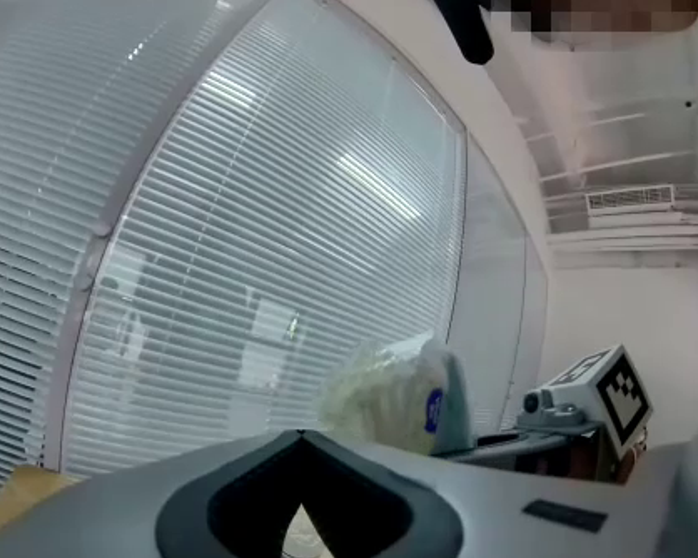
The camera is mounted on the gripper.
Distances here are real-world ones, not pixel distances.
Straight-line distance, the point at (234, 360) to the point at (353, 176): 22.4 inches.
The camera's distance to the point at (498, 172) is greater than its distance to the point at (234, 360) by 42.1 inches.
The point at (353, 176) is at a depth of 27.6 inches.
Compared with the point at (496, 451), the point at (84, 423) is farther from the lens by 4.2 inches.
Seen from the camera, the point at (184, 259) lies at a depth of 16.0 inches.
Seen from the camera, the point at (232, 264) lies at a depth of 18.4 inches.
